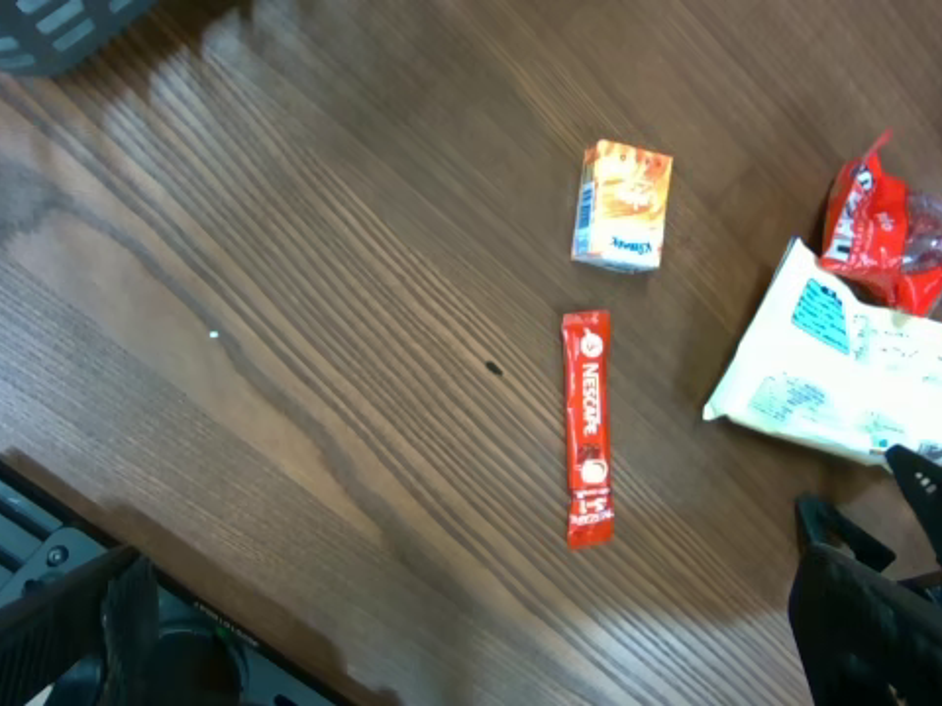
Q: Pushing the white pouch leftward: does that bring it nearer the image centre?
A: yes
Q: To centre the white pouch, which direction would be counterproductive to pan, right or left?
A: left
Q: Is the grey plastic basket at (30, 38) more or less of a hazard to an arm working on the right side of the view than to one on the left?
A: less
